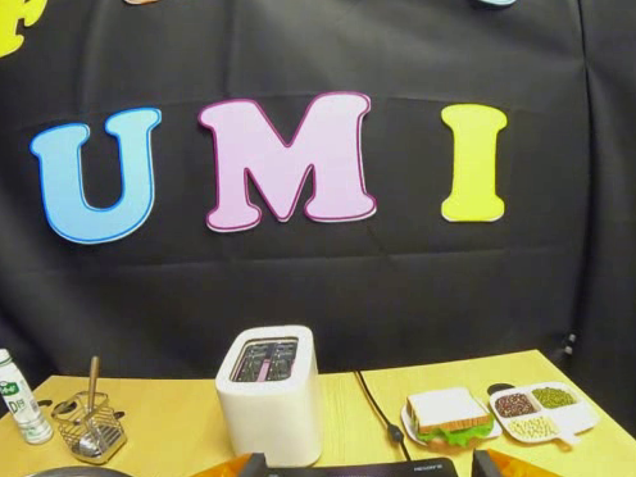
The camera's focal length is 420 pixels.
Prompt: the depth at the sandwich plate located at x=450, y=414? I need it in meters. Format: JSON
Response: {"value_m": 0.537}

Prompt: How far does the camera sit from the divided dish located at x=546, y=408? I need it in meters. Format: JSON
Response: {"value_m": 0.542}

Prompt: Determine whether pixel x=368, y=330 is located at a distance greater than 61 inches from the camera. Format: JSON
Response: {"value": false}

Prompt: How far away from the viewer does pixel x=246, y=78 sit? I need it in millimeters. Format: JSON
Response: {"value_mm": 855}

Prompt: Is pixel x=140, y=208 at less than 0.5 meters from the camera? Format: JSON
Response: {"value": false}

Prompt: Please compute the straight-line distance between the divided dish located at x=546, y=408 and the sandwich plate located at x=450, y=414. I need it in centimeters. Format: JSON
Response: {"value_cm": 17.6}

